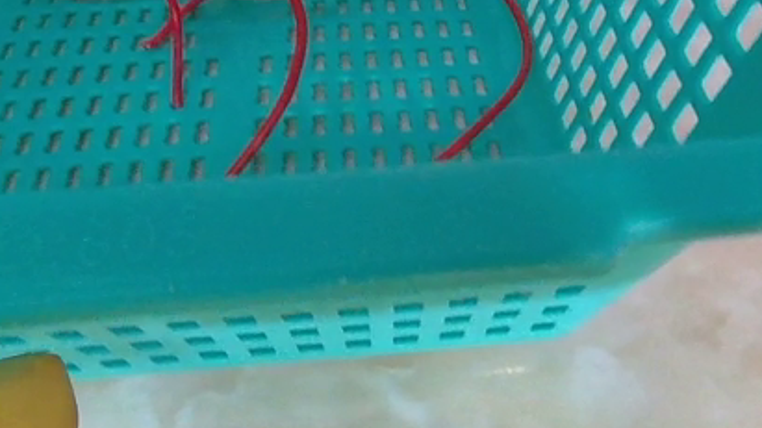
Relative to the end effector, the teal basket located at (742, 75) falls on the right.
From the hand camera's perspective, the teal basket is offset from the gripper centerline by 2 cm up.
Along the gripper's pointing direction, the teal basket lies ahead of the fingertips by 6 cm.
